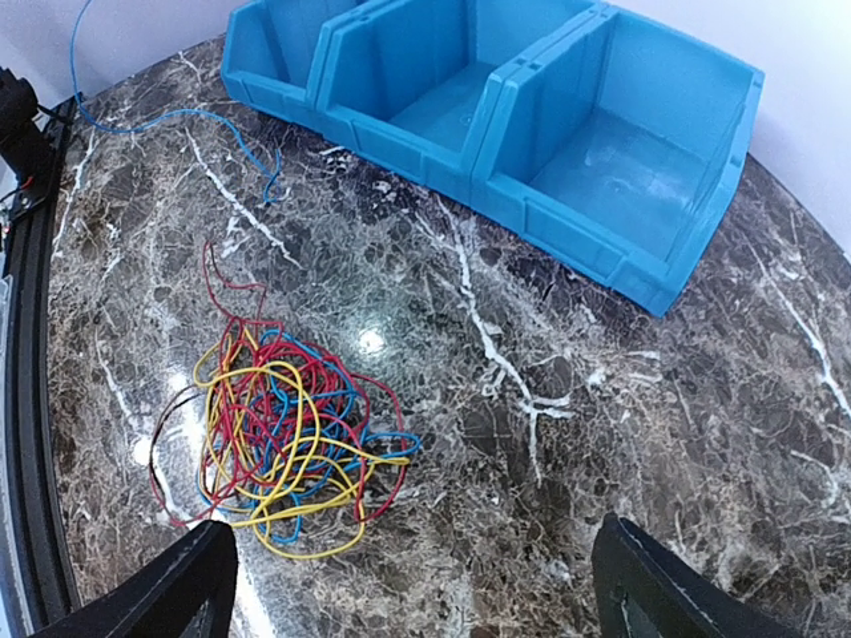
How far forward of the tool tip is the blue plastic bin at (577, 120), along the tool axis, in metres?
0.357 m
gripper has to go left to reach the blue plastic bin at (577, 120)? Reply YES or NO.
NO
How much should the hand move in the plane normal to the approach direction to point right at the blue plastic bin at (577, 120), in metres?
right 0.150 m, up 0.092 m
